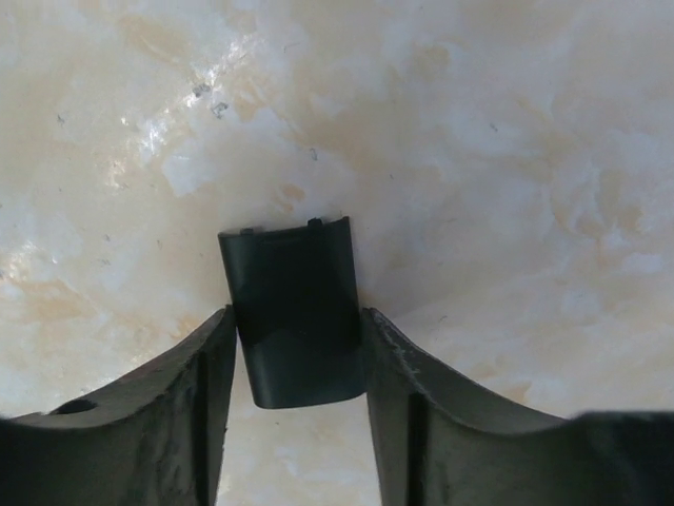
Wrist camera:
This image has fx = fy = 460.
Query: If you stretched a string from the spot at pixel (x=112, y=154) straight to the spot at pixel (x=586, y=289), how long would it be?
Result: 152 millimeters
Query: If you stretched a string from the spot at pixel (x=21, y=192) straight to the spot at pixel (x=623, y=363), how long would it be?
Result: 205 millimeters
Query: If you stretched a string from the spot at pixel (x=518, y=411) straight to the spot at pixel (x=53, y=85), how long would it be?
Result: 135 millimeters
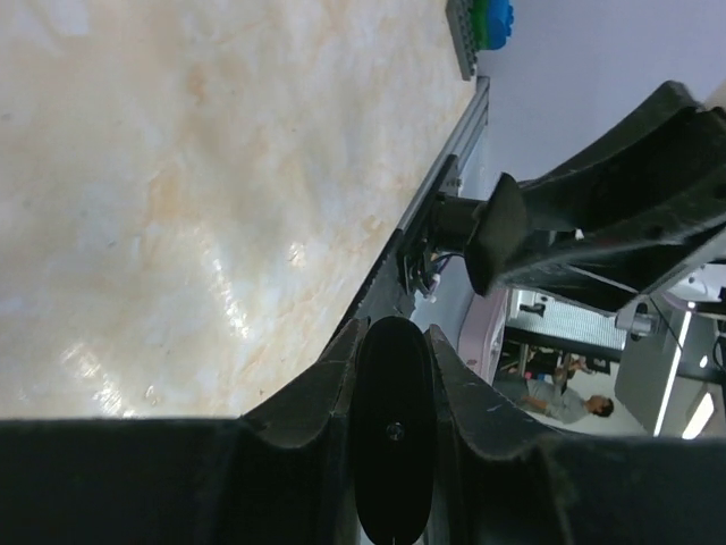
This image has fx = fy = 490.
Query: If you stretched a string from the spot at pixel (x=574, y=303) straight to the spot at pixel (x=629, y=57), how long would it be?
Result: 530 millimeters
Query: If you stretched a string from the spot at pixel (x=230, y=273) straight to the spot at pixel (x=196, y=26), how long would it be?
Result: 107 millimeters
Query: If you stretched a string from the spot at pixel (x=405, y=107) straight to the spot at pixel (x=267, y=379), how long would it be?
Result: 264 millimeters
